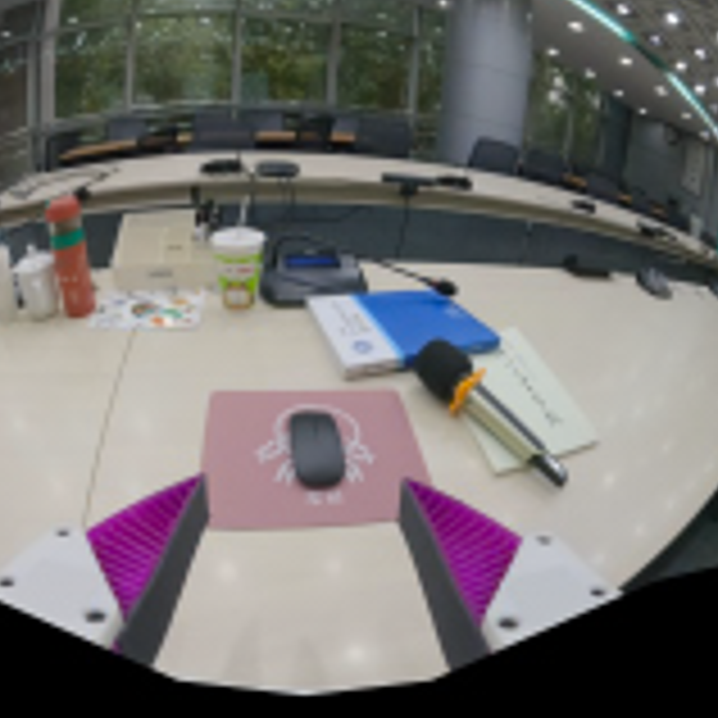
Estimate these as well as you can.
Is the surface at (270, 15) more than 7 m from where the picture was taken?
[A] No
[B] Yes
[A]
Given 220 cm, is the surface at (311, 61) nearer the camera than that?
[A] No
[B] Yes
[A]
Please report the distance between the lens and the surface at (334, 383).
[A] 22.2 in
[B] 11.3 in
[A]
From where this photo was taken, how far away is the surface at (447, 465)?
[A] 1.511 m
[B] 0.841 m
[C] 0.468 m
[C]
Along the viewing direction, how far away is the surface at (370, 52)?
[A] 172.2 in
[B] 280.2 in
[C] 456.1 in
[A]
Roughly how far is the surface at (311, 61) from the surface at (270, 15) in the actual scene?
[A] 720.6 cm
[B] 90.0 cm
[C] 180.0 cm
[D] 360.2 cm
[B]
